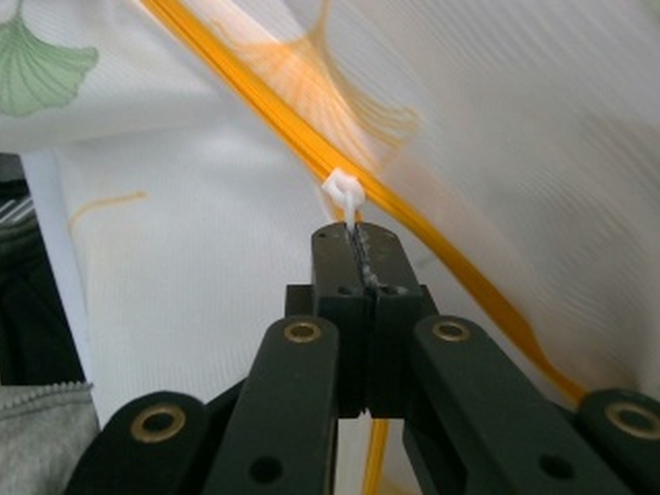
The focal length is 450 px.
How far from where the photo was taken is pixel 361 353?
81 mm

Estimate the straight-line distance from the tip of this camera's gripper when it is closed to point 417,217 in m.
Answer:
0.02

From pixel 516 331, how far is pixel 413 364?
1.84 inches

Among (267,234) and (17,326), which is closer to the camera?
(267,234)

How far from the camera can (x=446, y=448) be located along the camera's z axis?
67mm

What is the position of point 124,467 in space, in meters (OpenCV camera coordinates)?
(-0.023, 0.025, 0.051)

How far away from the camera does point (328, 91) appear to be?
139 mm

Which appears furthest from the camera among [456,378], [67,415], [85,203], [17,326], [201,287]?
[17,326]

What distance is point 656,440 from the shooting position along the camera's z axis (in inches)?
2.13

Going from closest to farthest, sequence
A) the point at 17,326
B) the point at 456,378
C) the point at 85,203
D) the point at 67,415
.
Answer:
the point at 456,378, the point at 85,203, the point at 67,415, the point at 17,326

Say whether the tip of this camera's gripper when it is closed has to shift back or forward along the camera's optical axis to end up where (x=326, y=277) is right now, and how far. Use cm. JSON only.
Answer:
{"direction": "back", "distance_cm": 2.8}

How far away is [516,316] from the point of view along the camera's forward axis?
107mm

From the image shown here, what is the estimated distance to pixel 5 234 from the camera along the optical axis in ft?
1.08

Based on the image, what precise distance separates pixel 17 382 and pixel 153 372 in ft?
0.62

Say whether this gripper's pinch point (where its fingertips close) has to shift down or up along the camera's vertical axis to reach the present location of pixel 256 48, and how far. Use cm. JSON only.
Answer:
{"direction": "up", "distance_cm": 7.5}

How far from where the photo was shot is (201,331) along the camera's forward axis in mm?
151

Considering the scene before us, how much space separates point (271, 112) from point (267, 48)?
0.97 inches

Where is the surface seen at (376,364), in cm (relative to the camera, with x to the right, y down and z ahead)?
(0.8, 2.1, 8.0)

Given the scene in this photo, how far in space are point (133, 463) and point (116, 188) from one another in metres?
0.14

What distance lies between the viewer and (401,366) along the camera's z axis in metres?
0.08

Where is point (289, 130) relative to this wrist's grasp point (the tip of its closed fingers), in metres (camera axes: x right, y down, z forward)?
(-0.020, -0.043, 0.028)

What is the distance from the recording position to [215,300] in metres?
0.15

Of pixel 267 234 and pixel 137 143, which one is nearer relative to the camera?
pixel 267 234

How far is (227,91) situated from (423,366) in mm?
127

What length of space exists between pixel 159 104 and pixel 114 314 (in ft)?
0.26

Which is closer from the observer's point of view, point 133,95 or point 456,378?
point 456,378

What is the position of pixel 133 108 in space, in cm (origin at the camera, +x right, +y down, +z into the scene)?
(-7.3, -5.2, 16.6)
